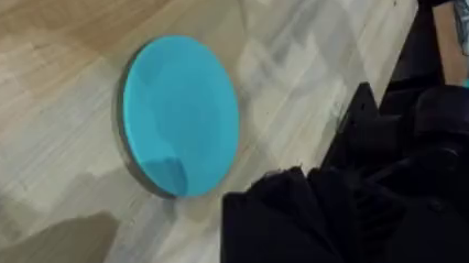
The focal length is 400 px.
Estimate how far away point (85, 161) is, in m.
0.231
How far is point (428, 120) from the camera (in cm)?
41.9
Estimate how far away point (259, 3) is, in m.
0.380
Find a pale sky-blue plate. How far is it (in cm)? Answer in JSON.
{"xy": [180, 102], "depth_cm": 28.6}
